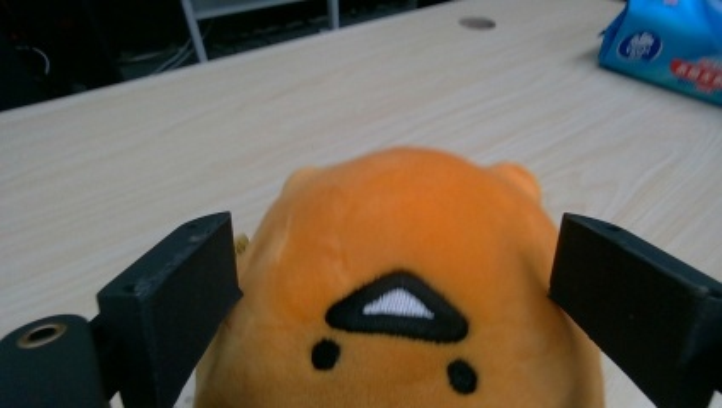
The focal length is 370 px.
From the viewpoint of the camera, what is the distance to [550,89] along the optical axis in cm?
35.9

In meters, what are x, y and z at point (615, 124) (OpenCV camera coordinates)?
(0.220, -0.067, 0.314)

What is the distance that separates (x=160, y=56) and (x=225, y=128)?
80.54 inches

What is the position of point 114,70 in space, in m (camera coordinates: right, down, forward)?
(-0.872, -0.475, 1.304)

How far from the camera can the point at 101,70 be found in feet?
4.383

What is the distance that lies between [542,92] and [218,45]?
2.063 metres

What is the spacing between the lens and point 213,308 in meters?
0.079

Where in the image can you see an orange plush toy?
(401,298)

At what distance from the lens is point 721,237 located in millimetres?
226

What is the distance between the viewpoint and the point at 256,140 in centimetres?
29.9

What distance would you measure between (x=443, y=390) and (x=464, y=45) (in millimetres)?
438

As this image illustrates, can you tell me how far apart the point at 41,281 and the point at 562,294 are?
0.255m

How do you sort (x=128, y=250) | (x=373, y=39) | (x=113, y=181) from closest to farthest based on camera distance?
(x=128, y=250) → (x=113, y=181) → (x=373, y=39)

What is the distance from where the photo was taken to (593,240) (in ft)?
0.265

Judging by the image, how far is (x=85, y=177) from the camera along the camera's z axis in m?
0.267

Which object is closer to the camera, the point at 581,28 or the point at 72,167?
the point at 72,167

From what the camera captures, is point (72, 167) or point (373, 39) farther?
point (373, 39)

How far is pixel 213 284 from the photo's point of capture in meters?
0.079
